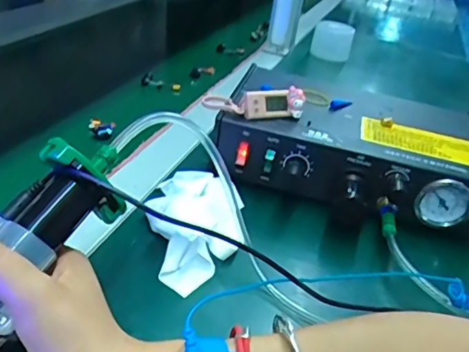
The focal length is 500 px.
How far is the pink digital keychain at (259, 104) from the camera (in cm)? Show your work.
Endpoints: (201, 102), (305, 100)
Physical size ≈ 9.0 cm
Apparent size = √((305 − 201)² + (102 − 100)²) = 104 px
Distance from the camera = focal length × physical size ÷ apparent size = 500 × 9.0 ÷ 104 = 43.3 cm
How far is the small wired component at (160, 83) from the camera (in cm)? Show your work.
Endpoints: (141, 78), (181, 86)
Physical size ≈ 5.2 cm
Apparent size = √((181 − 141)² + (86 − 78)²) = 41 px
Distance from the camera = focal length × physical size ÷ apparent size = 500 × 5.2 ÷ 41 = 63.4 cm
